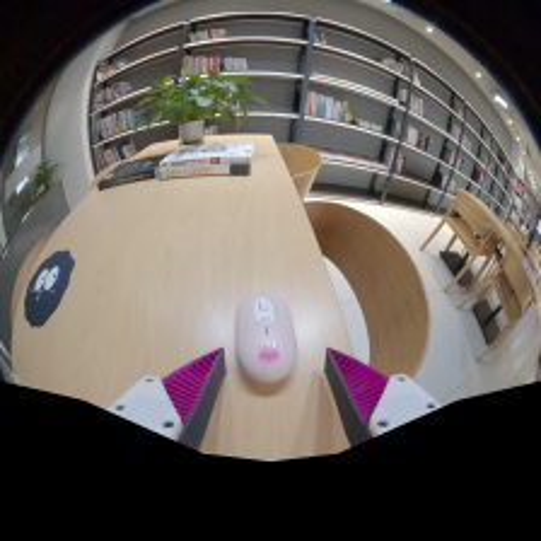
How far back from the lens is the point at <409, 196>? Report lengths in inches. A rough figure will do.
94 in
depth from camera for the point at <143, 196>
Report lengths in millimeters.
435 mm
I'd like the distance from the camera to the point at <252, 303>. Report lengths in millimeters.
219 mm
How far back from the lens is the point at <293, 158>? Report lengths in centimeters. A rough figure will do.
93 cm
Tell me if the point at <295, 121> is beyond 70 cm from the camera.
yes
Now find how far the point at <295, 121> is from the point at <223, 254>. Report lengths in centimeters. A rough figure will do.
197 cm
